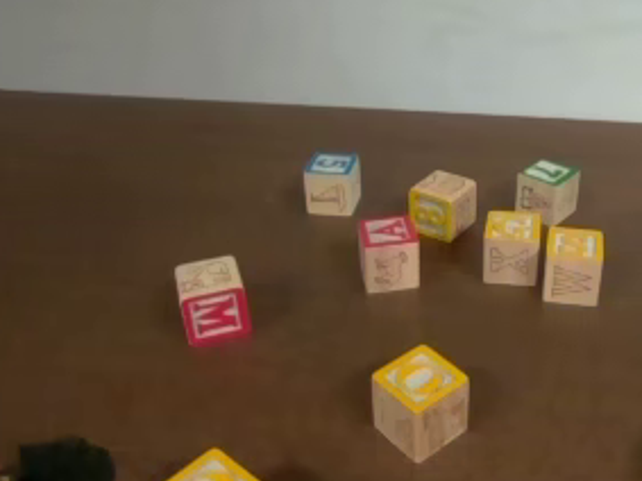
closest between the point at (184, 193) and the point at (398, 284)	the point at (398, 284)
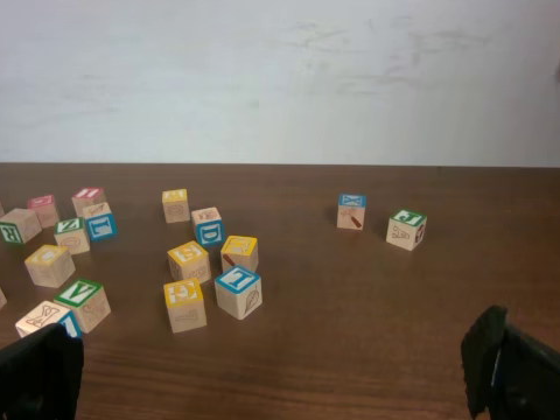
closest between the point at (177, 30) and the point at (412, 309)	the point at (412, 309)
